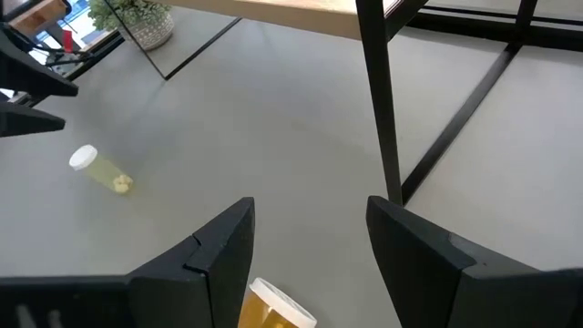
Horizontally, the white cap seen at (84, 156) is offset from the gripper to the left.
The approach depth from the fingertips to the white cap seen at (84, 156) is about 7in.
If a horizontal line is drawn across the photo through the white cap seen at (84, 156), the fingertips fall below it.
